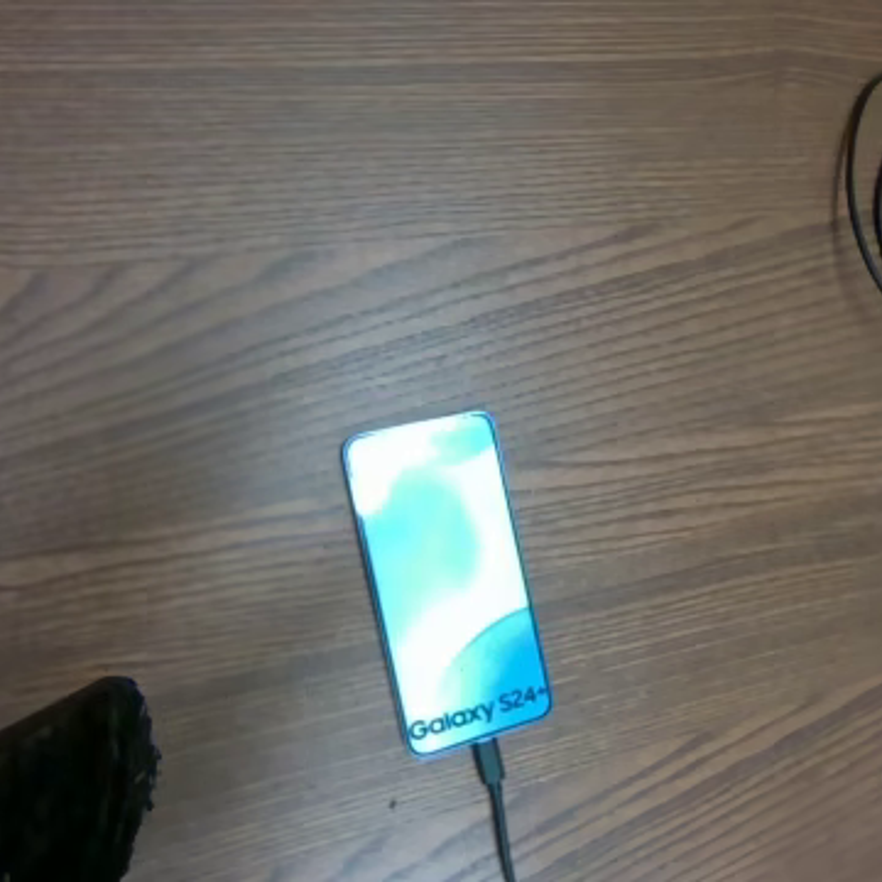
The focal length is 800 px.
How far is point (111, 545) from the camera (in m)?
0.350
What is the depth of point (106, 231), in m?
0.357
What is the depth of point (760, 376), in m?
0.466
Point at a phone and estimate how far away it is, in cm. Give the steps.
Position in the image: (422, 466)
Edges: (414, 424), (481, 738)
Apparent size = sqrt((481 - 414)^2 + (738 - 424)^2) = 321 px
Physical size ≈ 15.7 cm
Distance = focal length * physical size / apparent size = 800 * 15.7 / 321 = 39.1 cm
